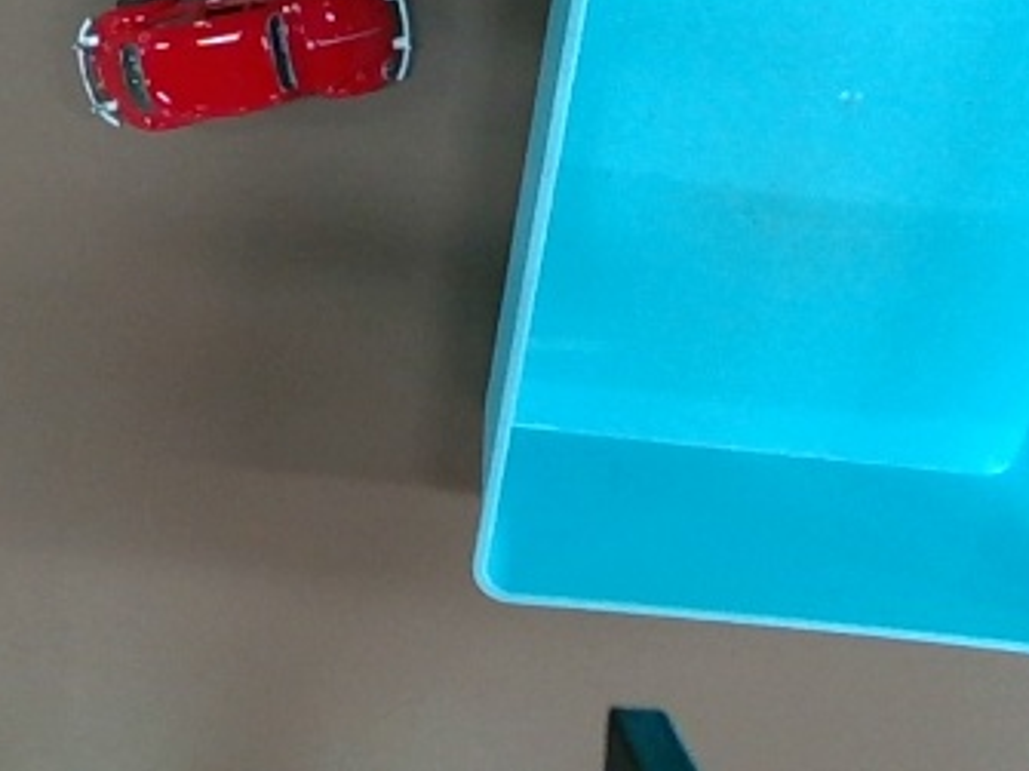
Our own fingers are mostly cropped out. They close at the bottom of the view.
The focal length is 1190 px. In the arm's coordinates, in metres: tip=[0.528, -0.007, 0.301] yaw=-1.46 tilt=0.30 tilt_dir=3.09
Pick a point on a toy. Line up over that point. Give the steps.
Toy: pixel (244, 50)
Where the gripper would land: (346, 131)
Offset right in the picture ≈ -0.033 m
Offset up in the picture ≈ 0.038 m
Picture right, in the arm's axes = (cos(yaw), sin(yaw)) = (cos(-1.46), sin(-1.46)) = (0.111, -0.994)
Picture up, in the arm's axes = (-sin(yaw), cos(yaw)) = (0.994, 0.111)
Move = offset right * picture right + offset up * picture up = -0.033 * (0.111, -0.994) + 0.038 * (0.994, 0.111) = (0.034, 0.037) m
New position = tip + move = (0.528, -0.007) + (0.034, 0.037) = (0.562, 0.030) m
Distance to move = sqrt(0.034^2 + 0.037^2) = 0.050 m
Already lined up (within 0.02 m)? 0.050 >= 0.02, so no
